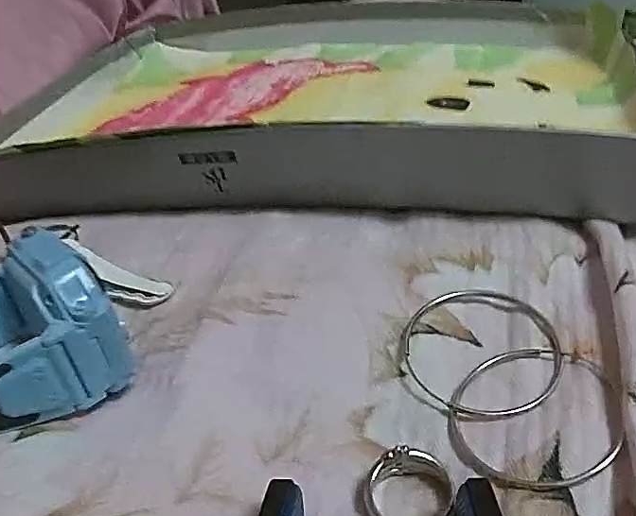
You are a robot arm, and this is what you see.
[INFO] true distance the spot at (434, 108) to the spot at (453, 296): 0.152 m.
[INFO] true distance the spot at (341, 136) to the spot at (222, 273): 0.062 m.
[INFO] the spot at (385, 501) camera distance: 0.116 m.
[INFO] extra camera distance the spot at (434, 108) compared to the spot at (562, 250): 0.108 m.
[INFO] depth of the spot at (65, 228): 0.238 m.
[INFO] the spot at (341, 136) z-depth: 0.199 m.
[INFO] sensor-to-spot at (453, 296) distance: 0.169 m.
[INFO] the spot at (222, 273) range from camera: 0.184 m.
